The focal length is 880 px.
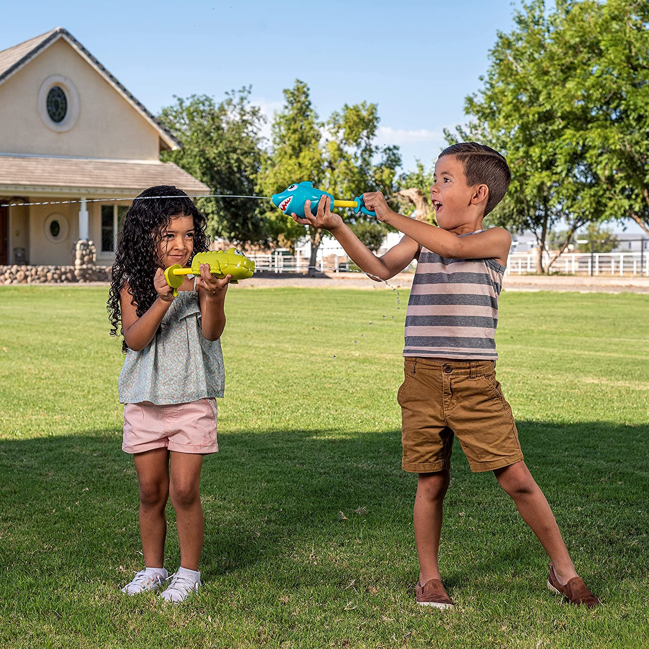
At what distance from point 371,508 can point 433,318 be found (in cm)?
158

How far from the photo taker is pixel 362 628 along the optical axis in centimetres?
299

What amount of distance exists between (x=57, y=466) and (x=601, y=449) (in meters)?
3.51

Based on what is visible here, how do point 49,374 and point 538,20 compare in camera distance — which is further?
point 538,20

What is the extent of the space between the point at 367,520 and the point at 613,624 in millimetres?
1453

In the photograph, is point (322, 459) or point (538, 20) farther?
point (538, 20)

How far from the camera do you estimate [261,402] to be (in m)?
7.66

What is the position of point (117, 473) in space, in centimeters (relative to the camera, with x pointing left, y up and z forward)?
(123, -88, 522)

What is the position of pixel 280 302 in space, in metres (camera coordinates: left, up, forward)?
(1.10, 0.55, 21.94)

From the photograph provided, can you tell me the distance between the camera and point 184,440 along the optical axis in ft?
10.7

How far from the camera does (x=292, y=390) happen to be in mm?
8289

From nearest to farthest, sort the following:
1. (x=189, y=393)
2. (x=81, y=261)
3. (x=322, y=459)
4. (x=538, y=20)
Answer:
(x=189, y=393) < (x=322, y=459) < (x=81, y=261) < (x=538, y=20)

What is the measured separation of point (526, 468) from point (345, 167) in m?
39.3

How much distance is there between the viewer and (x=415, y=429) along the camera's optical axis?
325 cm

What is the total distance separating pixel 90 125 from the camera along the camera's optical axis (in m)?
31.6

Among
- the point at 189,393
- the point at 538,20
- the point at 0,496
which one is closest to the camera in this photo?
the point at 189,393

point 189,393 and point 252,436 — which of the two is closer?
point 189,393

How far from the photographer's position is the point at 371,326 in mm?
14852

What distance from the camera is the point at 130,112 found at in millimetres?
32406

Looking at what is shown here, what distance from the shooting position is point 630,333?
14.2 m

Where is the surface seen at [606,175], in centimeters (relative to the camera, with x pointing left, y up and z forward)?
(-975, 514, 3048)

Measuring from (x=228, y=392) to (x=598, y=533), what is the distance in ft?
15.4

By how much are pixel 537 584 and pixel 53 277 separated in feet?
90.1
